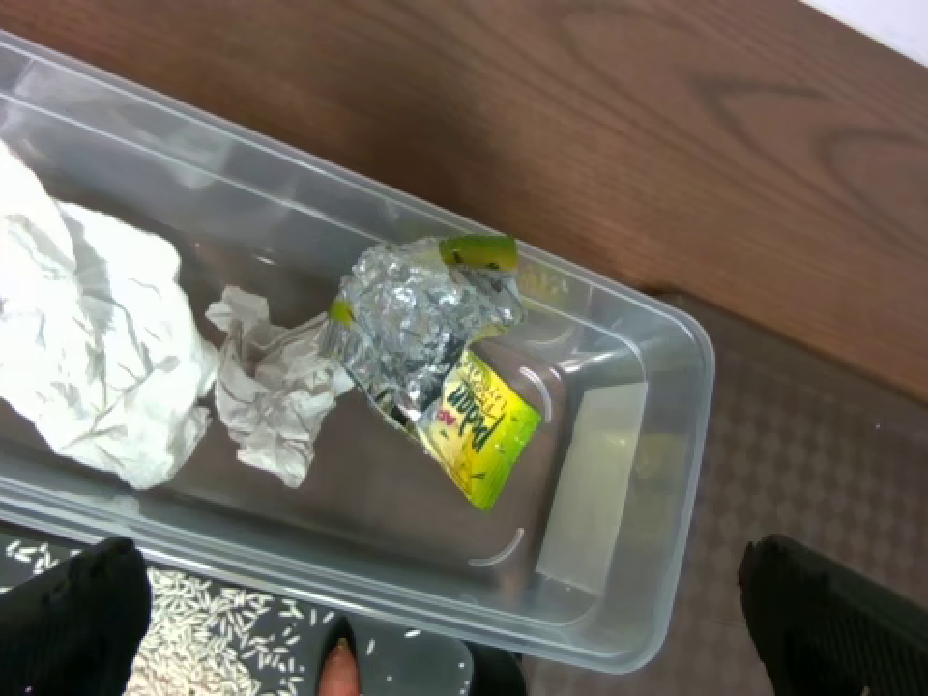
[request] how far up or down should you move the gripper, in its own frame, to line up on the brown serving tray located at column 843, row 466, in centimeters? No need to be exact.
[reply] 15 down
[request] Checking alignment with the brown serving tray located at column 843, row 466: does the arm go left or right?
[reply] right
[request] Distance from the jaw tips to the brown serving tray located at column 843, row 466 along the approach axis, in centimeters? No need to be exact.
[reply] 23
